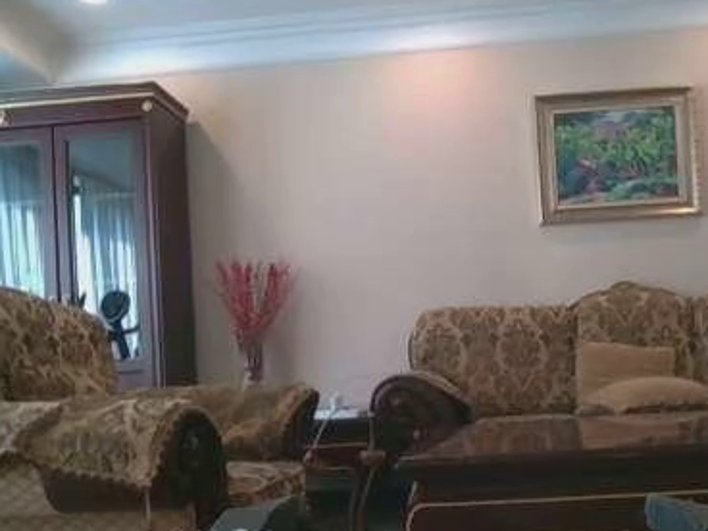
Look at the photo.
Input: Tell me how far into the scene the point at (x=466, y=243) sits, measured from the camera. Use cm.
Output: Approx. 375.9cm.
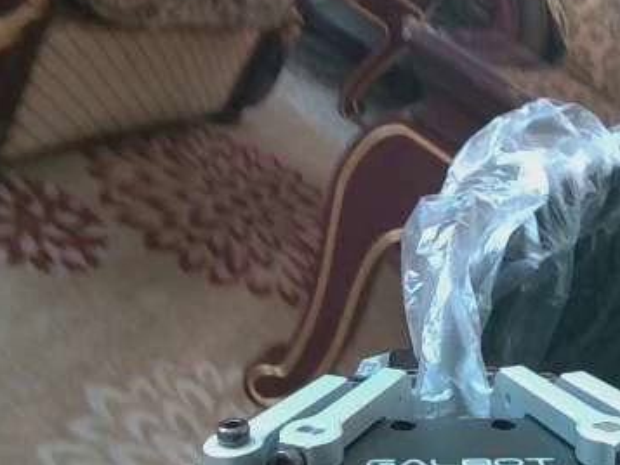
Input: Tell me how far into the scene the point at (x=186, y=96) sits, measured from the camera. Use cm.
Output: Approx. 133.1cm.
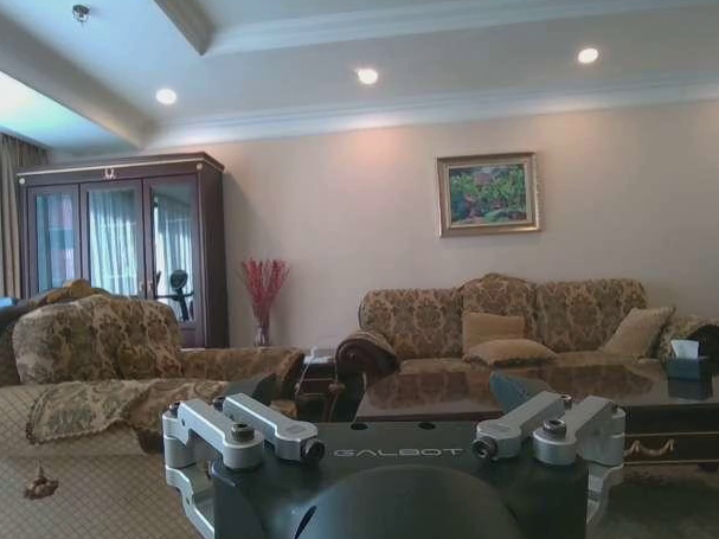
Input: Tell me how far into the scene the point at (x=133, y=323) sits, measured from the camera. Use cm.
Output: Approx. 205.3cm.
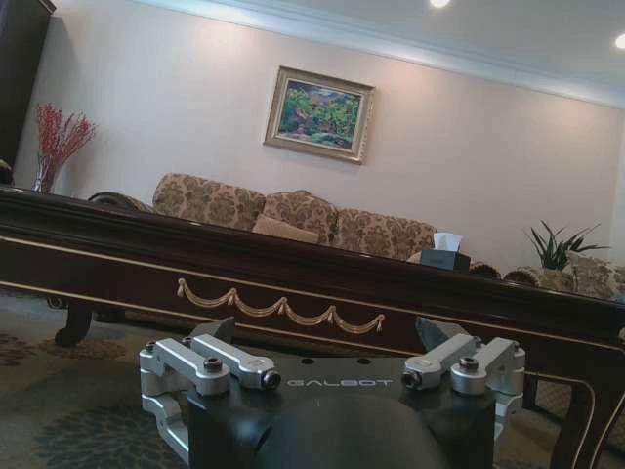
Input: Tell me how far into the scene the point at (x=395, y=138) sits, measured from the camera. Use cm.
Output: Approx. 307.1cm.
